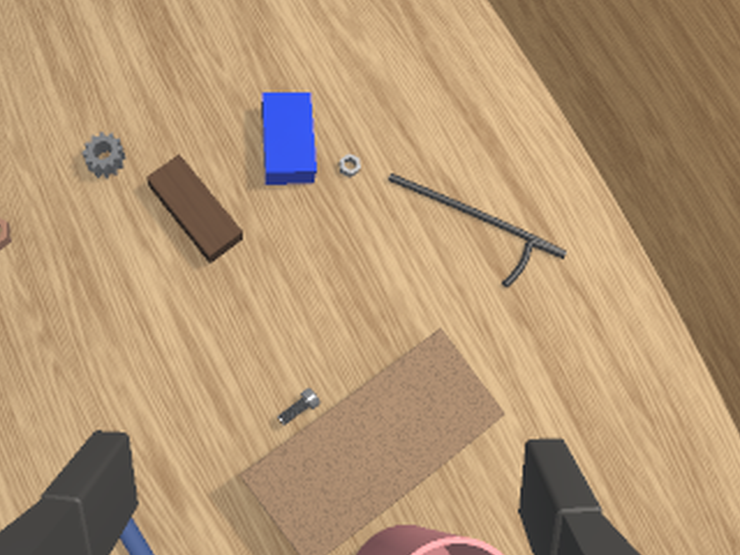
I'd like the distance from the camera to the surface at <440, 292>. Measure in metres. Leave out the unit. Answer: 0.463
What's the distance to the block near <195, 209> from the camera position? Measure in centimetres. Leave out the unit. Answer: 43.2
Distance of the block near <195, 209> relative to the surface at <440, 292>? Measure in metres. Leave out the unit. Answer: 0.165
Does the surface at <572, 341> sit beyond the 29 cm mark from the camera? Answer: Yes
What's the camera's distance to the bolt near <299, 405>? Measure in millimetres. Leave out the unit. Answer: 417
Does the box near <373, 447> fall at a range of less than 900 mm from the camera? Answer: Yes
